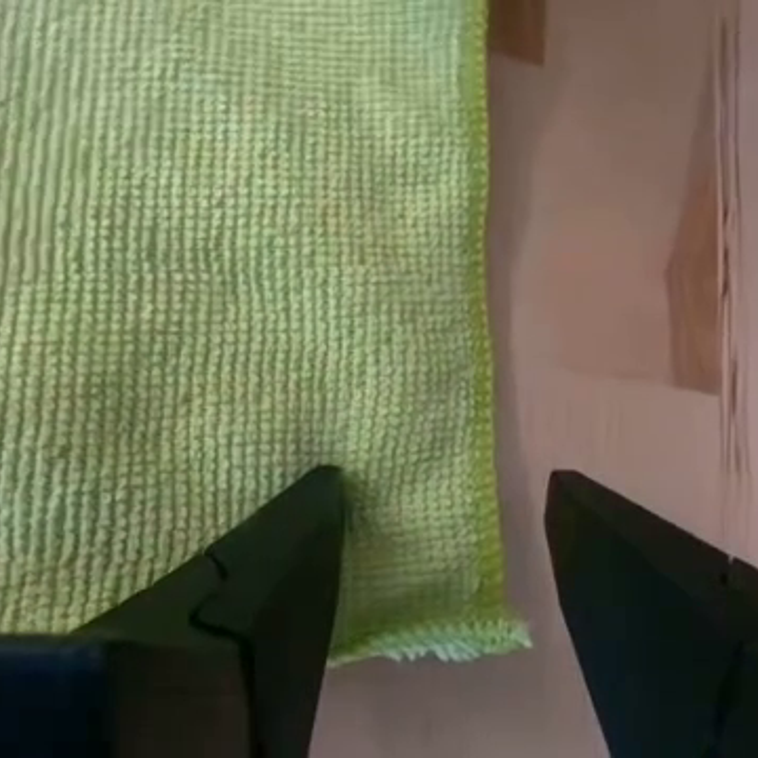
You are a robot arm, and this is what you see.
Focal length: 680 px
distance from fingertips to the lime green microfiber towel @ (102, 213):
7.1 cm.
